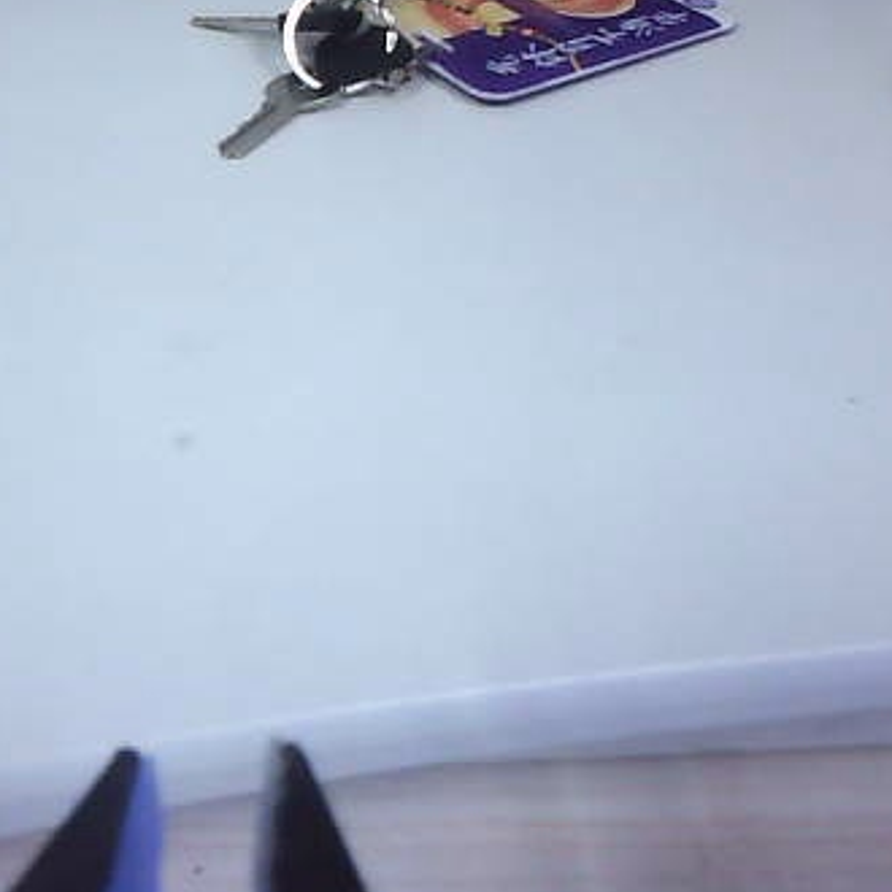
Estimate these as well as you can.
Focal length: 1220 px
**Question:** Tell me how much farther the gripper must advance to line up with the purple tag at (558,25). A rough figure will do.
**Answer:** 31 cm

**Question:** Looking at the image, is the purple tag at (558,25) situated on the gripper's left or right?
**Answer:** right

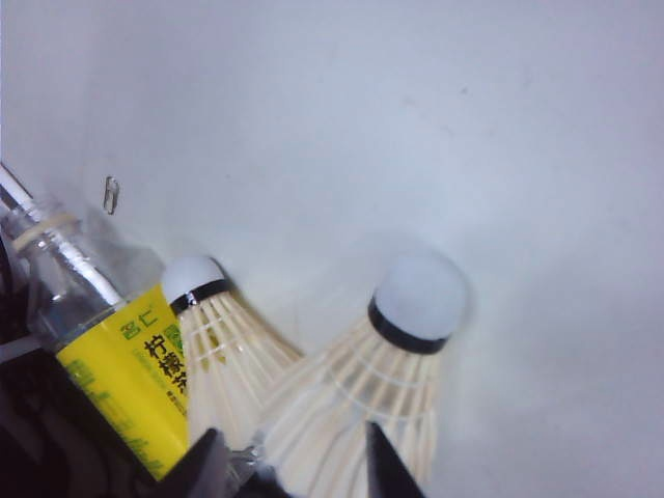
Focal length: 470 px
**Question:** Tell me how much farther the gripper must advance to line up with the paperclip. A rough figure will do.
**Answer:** 16 cm

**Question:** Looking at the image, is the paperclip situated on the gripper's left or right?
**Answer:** left

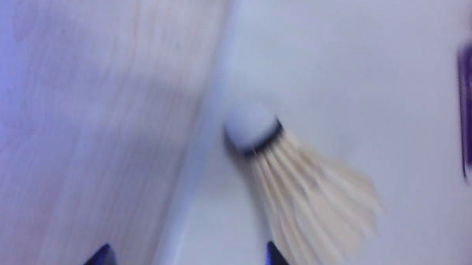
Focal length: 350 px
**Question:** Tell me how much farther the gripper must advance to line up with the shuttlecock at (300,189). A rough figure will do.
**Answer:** 7 cm

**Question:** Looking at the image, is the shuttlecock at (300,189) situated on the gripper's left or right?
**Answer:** right

